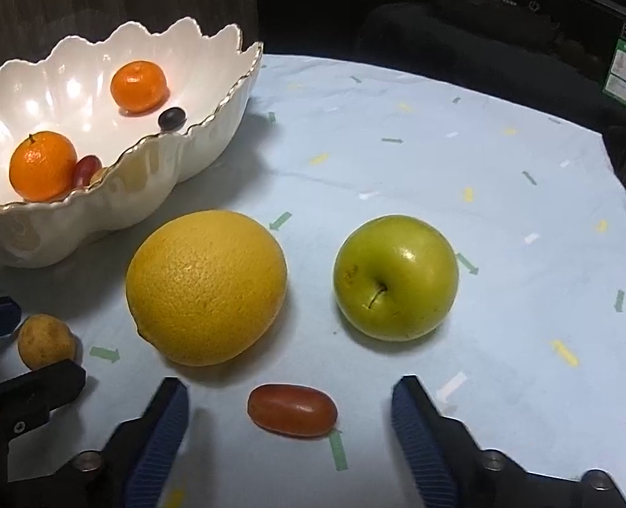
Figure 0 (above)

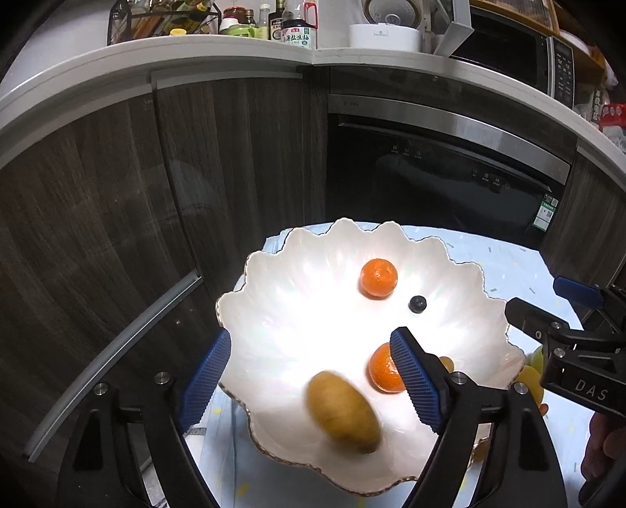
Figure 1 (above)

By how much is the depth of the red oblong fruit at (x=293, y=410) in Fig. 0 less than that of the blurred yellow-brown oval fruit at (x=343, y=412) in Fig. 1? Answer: 2.6 cm
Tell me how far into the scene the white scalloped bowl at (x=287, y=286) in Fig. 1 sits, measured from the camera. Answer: 25.2 cm
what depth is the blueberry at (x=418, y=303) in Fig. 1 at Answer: 25.6 cm
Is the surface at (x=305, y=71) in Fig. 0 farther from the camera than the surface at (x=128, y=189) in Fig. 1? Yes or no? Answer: yes
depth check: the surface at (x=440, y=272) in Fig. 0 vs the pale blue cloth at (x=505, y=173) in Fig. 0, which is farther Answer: the pale blue cloth at (x=505, y=173) in Fig. 0
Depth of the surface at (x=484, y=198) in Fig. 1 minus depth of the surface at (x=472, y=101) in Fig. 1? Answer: 10.5 cm
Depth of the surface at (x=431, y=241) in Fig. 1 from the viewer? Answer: 26.9 cm
